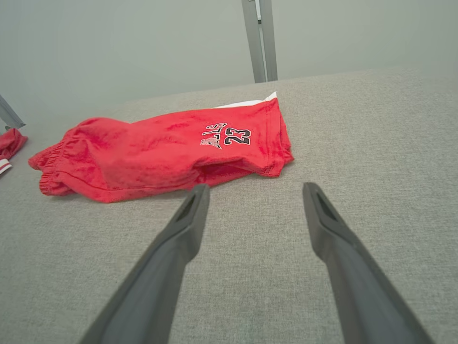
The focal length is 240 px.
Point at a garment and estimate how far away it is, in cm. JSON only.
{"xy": [117, 160], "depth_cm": 24.6}
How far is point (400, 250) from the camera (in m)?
0.181
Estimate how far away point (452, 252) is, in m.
0.173
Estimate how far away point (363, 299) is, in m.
0.061
